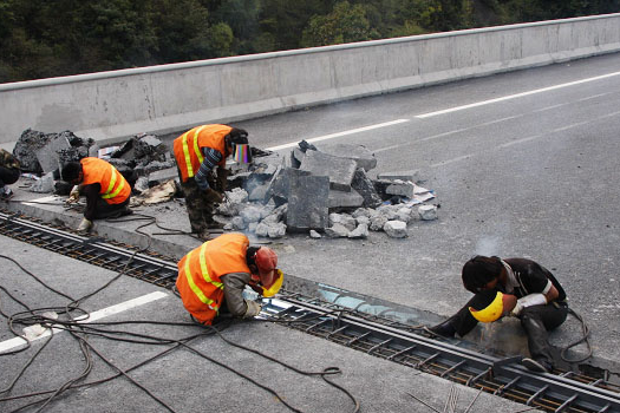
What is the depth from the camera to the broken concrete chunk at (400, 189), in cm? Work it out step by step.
Opposite edges: (386, 188), (414, 193)
Physical size across the line of sight ≈ 36.3 cm
Apparent size = √((414 − 386)² + (193 − 188)²) = 28 px
Focal length ≈ 710 px
Depth = focal length × physical size ÷ apparent size = 710 × 36.3 ÷ 28 = 920.5 cm
